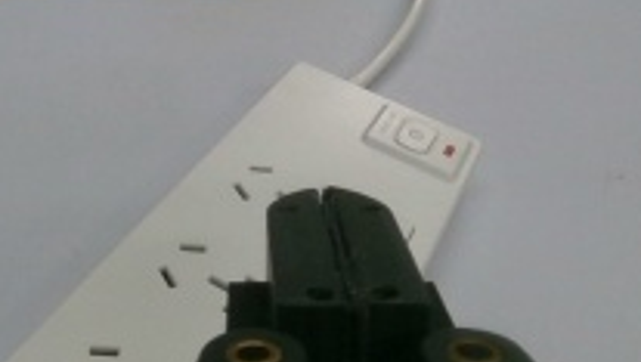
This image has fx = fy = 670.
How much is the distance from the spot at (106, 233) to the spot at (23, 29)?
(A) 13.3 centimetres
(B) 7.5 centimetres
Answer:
A
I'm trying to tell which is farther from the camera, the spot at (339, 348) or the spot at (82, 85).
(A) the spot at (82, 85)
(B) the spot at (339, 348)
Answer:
A
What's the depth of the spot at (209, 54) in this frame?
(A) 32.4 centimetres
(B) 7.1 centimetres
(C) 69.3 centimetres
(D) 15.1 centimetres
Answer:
A
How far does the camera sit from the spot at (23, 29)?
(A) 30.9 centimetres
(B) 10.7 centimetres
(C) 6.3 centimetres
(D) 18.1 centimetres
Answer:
A
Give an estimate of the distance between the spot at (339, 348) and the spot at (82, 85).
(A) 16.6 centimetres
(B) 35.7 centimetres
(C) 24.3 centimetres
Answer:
C
